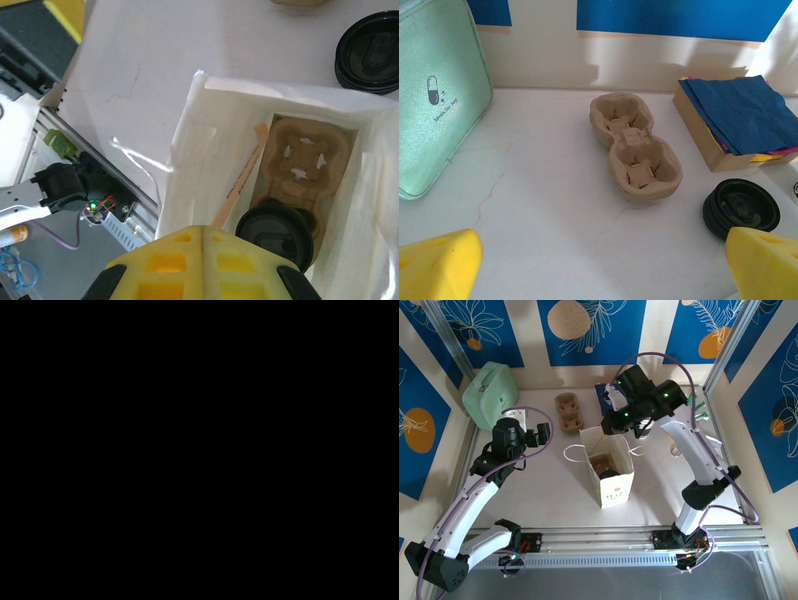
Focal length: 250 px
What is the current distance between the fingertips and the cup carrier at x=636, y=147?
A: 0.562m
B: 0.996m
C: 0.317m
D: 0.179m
C
